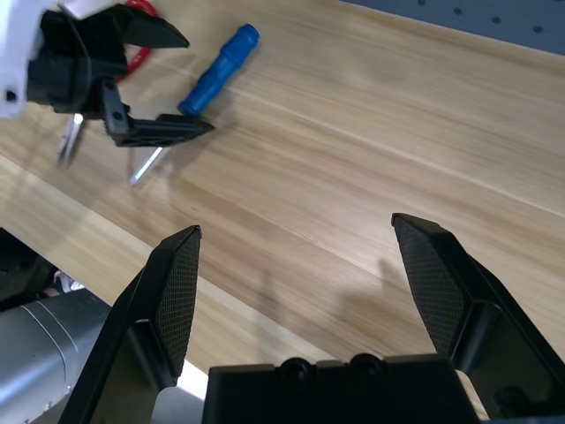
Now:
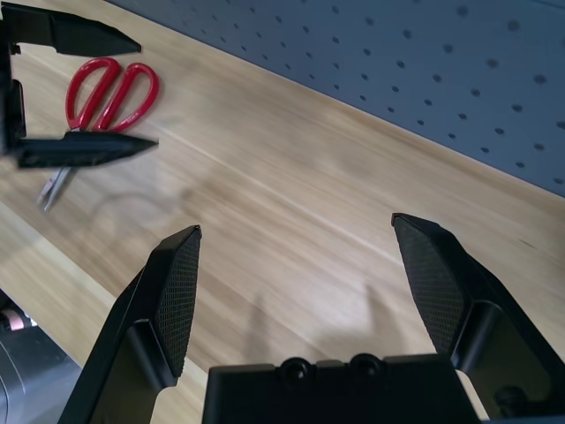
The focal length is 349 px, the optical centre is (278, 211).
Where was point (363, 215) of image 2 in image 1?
[400, 126]
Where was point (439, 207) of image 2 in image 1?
[485, 105]
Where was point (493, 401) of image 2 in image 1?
on the gripper
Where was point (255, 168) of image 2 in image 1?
[275, 92]
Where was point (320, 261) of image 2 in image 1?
[358, 181]
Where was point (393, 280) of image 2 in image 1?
[441, 189]
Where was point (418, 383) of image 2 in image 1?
on the gripper
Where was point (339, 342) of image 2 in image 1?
[388, 261]
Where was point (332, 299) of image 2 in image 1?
[376, 217]
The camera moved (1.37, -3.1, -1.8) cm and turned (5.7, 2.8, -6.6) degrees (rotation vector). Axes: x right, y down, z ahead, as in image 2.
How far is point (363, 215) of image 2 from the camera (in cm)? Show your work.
Match in image 1: (400, 126)
Lens distortion: small
Corrected for the turn = (400, 126) rotated by (-5.7, -2.8, 6.6) degrees = (386, 176)
Disparity in y = 176 - 215 = -39 px
Pixels from centre = 176 - 211 = -35 px
Depth = (focal length * move down - pixels from centre * move ahead) / disparity = (349 * (-3.1) - (-35) * (-1.8)) / (-39) = (-1081.9 - 63) / (-39) = -1144.9 / (-39) = 29.4 cm
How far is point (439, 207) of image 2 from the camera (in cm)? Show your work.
Match in image 1: (485, 105)
Lens distortion: small
Corrected for the turn = (485, 105) rotated by (-5.7, -2.8, 6.6) degrees = (467, 166)
Disparity in y = 166 - 207 = -41 px
Pixels from centre = 166 - 211 = -45 px
Depth = (focal length * move down - pixels from centre * move ahead) / disparity = (349 * (-3.1) - (-45) * (-1.8)) / (-41) = (-1081.9 - 81) / (-41) = -1162.9 / (-41) = 28.4 cm
